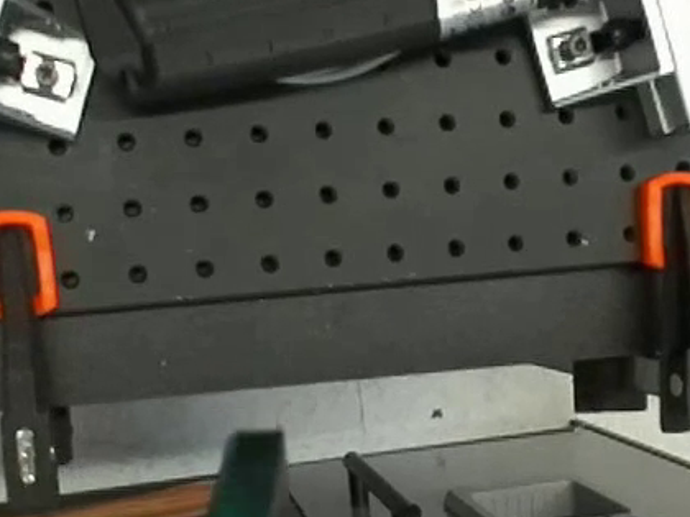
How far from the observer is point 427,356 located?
523 millimetres

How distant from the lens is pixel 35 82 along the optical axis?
0.471m

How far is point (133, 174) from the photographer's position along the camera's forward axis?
488mm

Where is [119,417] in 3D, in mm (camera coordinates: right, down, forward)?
(-223, 160, 1207)

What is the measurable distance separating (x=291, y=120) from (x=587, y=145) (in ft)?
0.422

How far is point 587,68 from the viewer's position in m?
0.510

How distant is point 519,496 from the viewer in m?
0.944

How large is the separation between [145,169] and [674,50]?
0.724ft

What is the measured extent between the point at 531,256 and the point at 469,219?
0.033 meters

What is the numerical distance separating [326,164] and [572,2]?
4.66 inches

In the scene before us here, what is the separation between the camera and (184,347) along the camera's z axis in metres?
0.500

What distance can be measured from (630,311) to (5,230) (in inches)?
10.50

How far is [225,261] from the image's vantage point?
0.495m

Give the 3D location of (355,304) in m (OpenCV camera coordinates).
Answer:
(0.005, 0.020, 0.512)

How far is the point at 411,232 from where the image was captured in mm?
509

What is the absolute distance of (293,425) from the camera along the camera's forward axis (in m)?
1.235

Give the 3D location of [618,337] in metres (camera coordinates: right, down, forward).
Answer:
(0.124, 0.036, 0.535)

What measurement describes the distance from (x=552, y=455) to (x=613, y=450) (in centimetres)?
6.6
